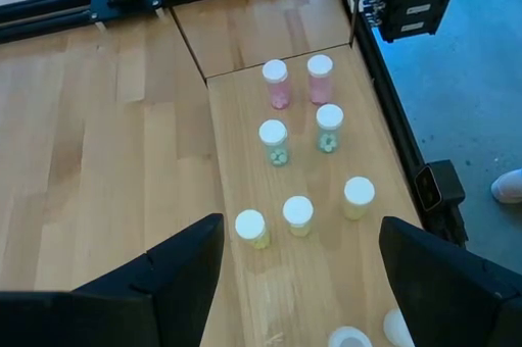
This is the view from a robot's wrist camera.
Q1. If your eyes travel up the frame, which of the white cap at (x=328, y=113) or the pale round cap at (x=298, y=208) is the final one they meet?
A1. the white cap

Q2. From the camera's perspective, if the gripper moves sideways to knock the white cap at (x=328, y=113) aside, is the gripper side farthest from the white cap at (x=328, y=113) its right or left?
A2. left

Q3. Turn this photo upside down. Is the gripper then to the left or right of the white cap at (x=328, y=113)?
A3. right

